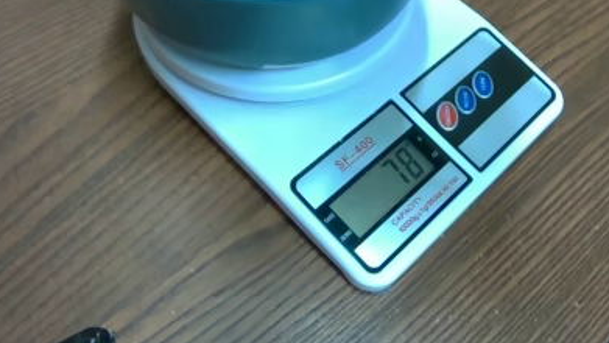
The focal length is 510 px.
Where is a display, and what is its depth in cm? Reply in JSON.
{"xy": [402, 169], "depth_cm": 23.5}
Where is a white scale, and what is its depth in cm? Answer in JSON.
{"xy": [374, 133], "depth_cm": 23.9}
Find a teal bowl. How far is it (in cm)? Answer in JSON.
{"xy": [246, 30], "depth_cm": 18.2}
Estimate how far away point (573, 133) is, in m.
0.276
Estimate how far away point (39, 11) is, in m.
0.281
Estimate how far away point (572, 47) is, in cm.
30.3
